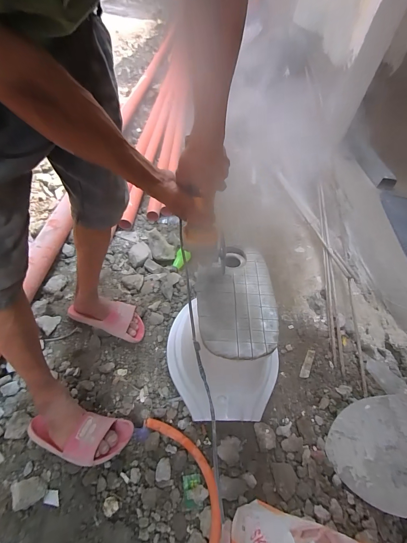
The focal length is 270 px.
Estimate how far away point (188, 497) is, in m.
0.62
